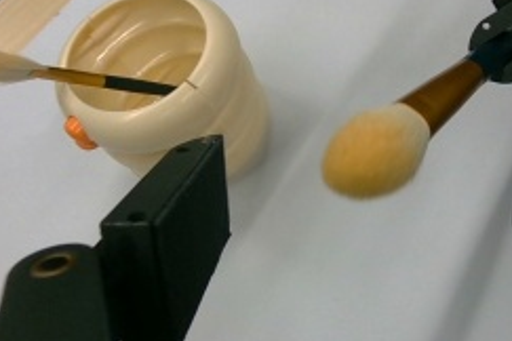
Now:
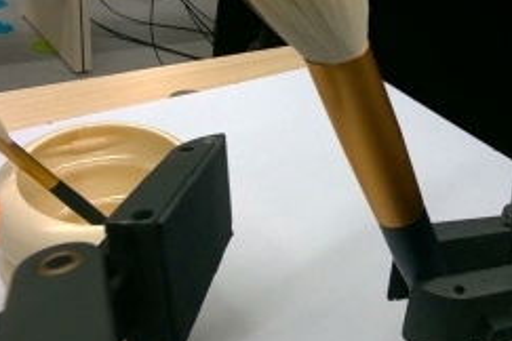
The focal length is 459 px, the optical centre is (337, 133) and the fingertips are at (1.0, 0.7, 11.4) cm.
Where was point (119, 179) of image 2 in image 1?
[149, 43]
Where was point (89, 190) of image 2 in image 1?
[131, 64]
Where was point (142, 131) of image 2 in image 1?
out of view
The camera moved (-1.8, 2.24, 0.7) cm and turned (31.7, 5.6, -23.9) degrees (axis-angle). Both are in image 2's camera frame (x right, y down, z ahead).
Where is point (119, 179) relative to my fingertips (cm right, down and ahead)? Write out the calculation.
Same point in image 1: (149, 43)
Lens distortion: small
Corrected for the turn = (149, 43) rotated by (-31.7, -5.6, 23.9) degrees = (96, 215)
Parallax in y = 215 - 179 = 36 px
Pixels from centre = 215 - 133 = 82 px
Depth = (focal length * move down - pixels from centre * move ahead) / parallax = (459 * 2.24 - 82 * 0.7) / 36 = (1028.16 - 57.4) / 36 = 970.76 / 36 = 27.0 cm
Right of the camera = (x - centre x) * depth / focal length = (119 - 337) * 27.0 / 459 = -12.8 cm
Down from the camera = (y - centre y) * depth / focal length = (179 - 133) * 27.0 / 459 = 2.7 cm
Offset = (right, down, depth) - fingertips = (-12.8, 2.7, 27.0) - (1.0, 0.7, 11.4) = (-13.8, 2.0, 15.6) cm
Would the fingertips close on that exact spot? no
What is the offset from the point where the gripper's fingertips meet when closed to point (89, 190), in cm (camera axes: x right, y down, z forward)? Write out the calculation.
Same point in image 1: (131, 64)
Lens distortion: small
Corrected for the turn = (131, 64) rotated by (-31.7, -5.6, 23.9) degrees = (65, 226)
Parallax in y = 226 - 190 = 36 px
Pixels from centre = 226 - 133 = 93 px
Depth = (focal length * move down - pixels from centre * move ahead) / parallax = (459 * 2.24 - 93 * 0.7) / 36 = (1028.16 - 65.1) / 36 = 963.06 / 36 = 26.8 cm
Right of the camera = (x - centre x) * depth / focal length = (89 - 337) * 26.8 / 459 = -14.5 cm
Down from the camera = (y - centre y) * depth / focal length = (190 - 133) * 26.8 / 459 = 3.3 cm
Offset = (right, down, depth) - fingertips = (-14.5, 3.3, 26.8) - (1.0, 0.7, 11.4) = (-15.5, 2.6, 15.4) cm
Would the fingertips close on that exact spot? no
